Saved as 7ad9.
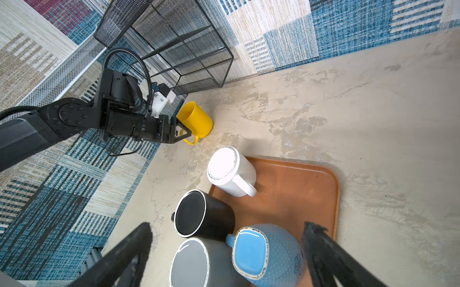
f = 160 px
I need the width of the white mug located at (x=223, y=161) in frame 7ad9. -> 7.7 cm
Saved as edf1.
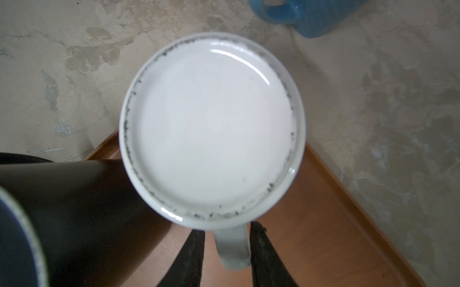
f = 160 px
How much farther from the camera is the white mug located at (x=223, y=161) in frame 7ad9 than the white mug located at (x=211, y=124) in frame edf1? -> 26.4 cm
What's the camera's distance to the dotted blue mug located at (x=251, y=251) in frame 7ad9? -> 20.0 cm
